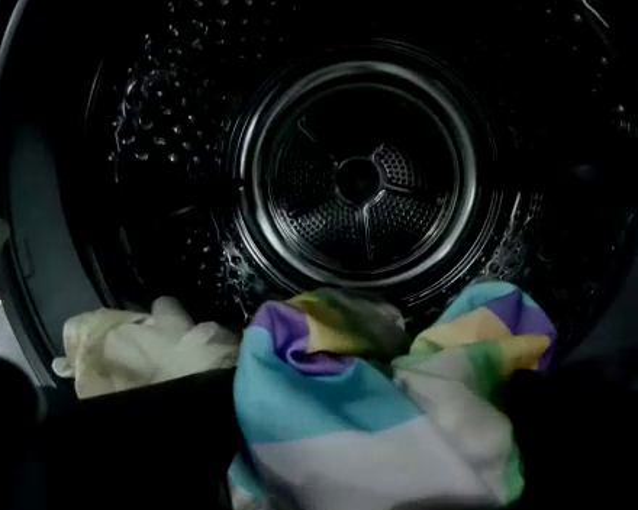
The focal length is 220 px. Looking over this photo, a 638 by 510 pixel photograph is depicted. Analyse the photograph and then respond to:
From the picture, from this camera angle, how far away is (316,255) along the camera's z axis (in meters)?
0.507

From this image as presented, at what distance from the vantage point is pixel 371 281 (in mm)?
470

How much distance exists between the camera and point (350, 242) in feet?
1.588

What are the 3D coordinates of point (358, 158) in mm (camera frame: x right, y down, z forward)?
(78, -205, 442)

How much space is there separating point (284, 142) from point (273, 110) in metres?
0.073

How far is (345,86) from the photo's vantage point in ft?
1.297

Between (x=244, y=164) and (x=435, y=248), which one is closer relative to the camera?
(x=435, y=248)

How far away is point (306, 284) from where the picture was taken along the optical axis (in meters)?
0.502

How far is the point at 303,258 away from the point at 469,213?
0.370 metres

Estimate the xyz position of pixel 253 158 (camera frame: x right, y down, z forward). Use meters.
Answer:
(-0.151, -0.211, 0.477)

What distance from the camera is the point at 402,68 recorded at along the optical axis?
327 mm

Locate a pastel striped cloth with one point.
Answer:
(344, 464)

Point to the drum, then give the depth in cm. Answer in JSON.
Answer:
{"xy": [360, 174], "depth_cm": 45.0}

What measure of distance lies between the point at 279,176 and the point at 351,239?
216 mm

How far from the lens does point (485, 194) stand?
335 millimetres

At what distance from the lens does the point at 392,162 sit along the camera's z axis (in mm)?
422

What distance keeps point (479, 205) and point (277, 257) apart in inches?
17.54

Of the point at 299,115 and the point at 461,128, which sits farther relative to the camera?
the point at 299,115
